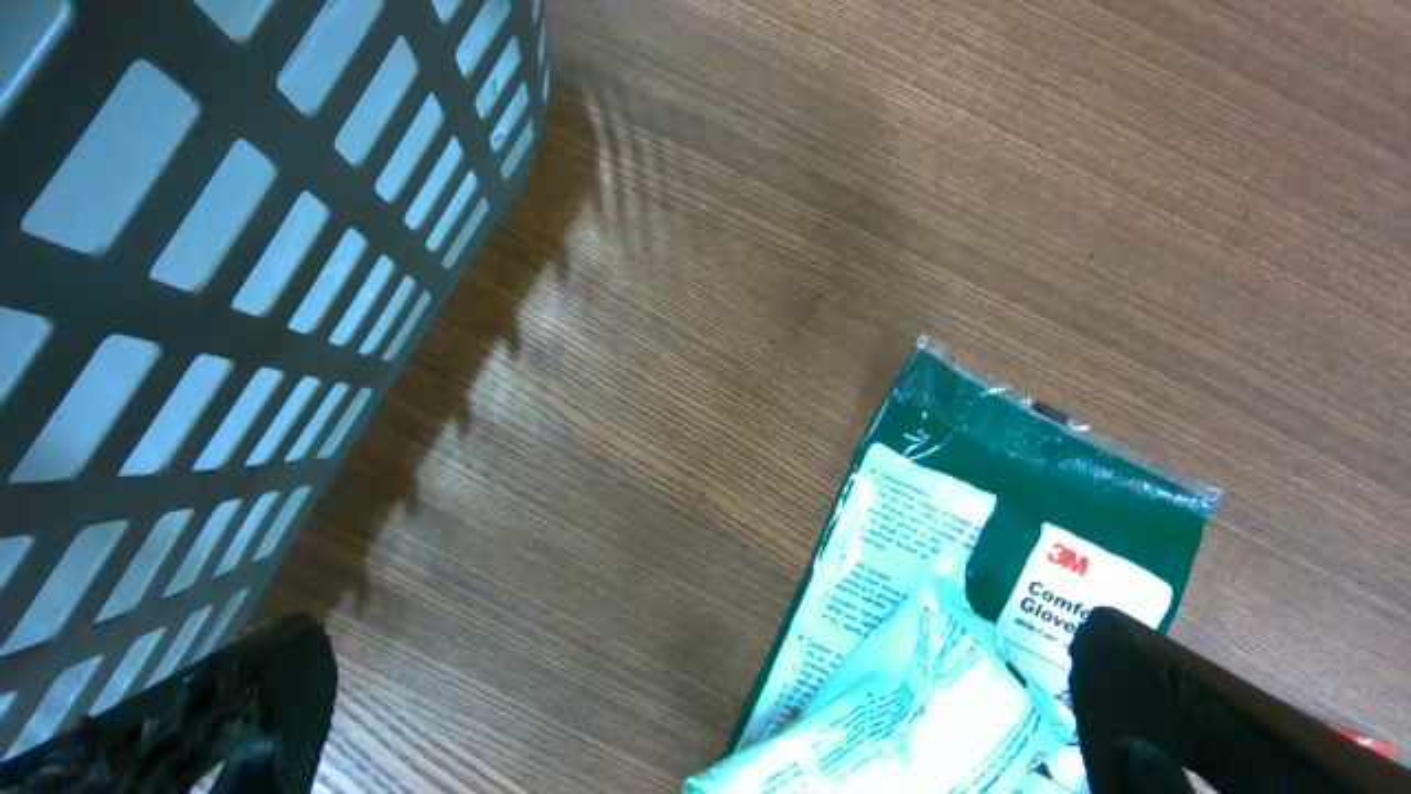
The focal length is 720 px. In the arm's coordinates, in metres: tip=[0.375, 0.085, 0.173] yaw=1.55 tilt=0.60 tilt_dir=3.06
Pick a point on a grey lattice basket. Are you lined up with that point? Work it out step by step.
Grey lattice basket: at (267, 151)
Where the gripper would land if it went straight down: (687, 552)
Error right in the picture ≈ -0.074 m
Error up in the picture ≈ 0.077 m
Picture right, in the arm's axes = (cos(yaw), sin(yaw)) = (cos(1.55), sin(1.55)) = (0.021, 1.000)
Picture up, in the arm's axes = (-sin(yaw), cos(yaw)) = (-1.000, 0.021)
Move = error right × picture right + error up × picture up = -0.074 × (0.021, 1.000) + 0.077 × (-1.000, 0.021) = (-0.079, -0.072) m
Target = tip + move = (0.375, 0.085) + (-0.079, -0.072) = (0.296, 0.013) m
Distance to move = √((-0.079)² + (-0.072)²) = 0.107 m
Lined up (within 0.02 m)? 0.107 ≥ 0.02, so no
